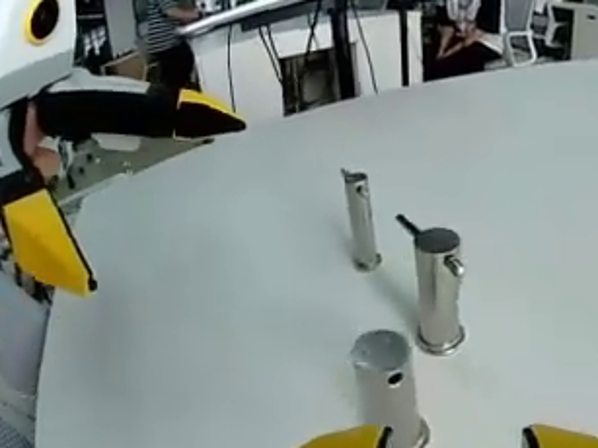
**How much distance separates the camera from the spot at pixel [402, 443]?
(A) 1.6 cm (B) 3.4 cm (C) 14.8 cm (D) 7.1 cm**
C

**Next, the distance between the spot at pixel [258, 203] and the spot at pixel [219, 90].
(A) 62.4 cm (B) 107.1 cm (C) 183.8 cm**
C

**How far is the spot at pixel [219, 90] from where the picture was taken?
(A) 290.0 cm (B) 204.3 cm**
B

